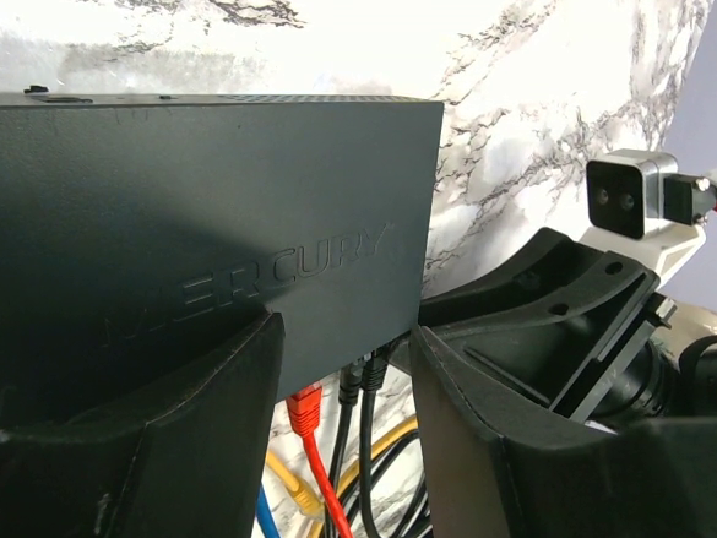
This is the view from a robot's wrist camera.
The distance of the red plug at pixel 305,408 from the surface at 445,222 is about 12.8 centimeters.
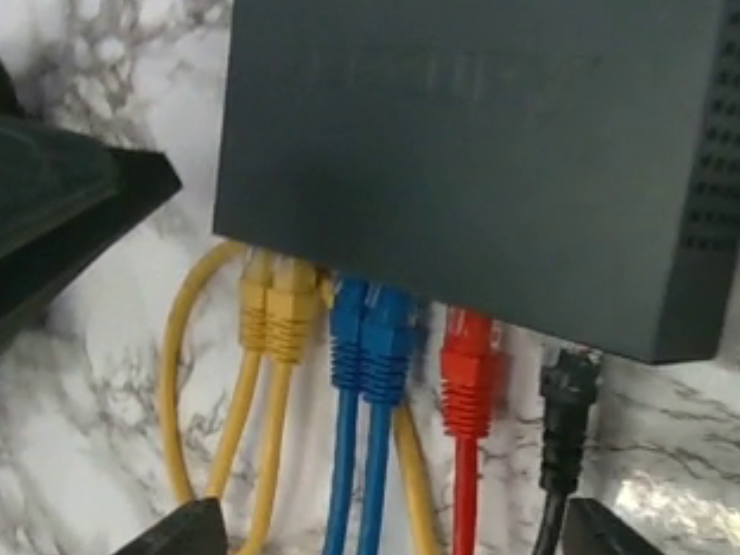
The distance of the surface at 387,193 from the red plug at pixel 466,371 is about 4.7 centimeters.
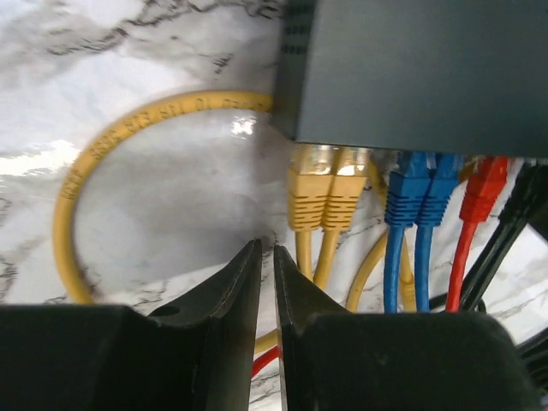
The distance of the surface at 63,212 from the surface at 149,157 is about 3.5 centimeters.
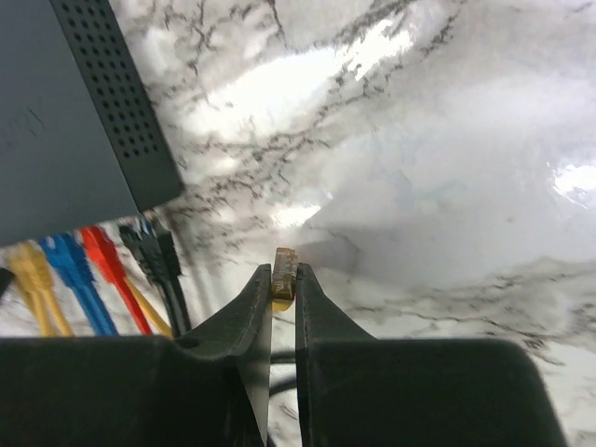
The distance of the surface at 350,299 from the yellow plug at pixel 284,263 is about 3.3 centimeters.
